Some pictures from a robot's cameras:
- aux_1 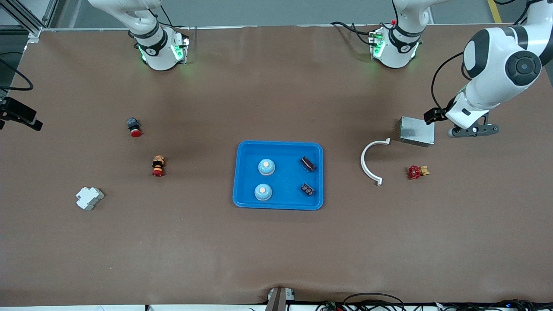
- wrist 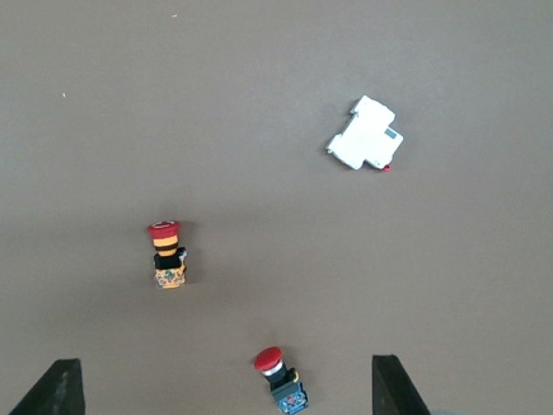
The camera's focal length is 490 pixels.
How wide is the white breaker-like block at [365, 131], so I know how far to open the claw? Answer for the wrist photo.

around 64 millimetres

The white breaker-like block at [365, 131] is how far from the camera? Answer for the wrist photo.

around 563 millimetres

